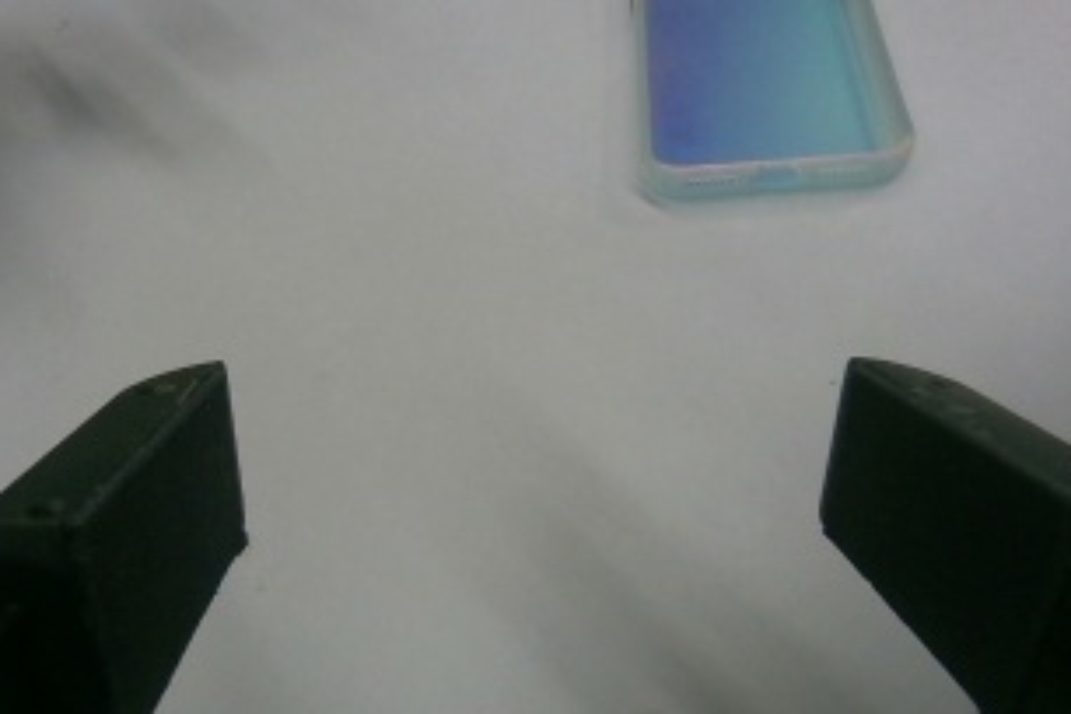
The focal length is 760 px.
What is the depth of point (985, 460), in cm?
7.4
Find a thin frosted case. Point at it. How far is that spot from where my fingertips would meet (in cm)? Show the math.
Where the fingertips would meet: pixel (538, 463), depth: about 11.2 cm
Thin frosted case: pixel (775, 113), depth: about 23.0 cm
Ahead = object depth - fingertip depth = 23.0 - 11.2 = 11.8 cm
Right of the fingertips: about 8.1 cm
Down from the fingertips: about -9.9 cm
Straight-line distance = sqrt(ahead^2 + right^2 + down^2) = sqrt(11.8^2 + 8.1^2 + (-9.9)^2) = 17.4 cm
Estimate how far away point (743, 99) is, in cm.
23.7
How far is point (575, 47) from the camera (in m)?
0.27
